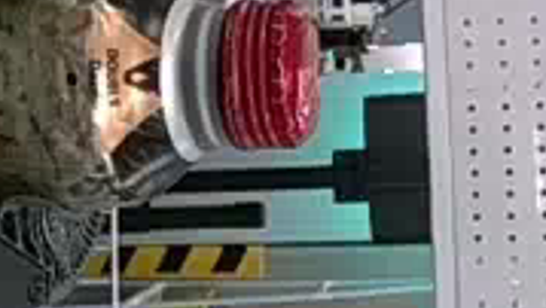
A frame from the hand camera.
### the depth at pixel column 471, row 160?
47.9 cm

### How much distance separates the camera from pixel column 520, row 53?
47.0 cm

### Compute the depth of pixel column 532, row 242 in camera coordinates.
47.4 cm

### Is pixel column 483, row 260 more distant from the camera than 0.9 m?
No

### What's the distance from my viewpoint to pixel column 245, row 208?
167.6 cm

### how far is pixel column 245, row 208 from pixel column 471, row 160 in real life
122.2 cm

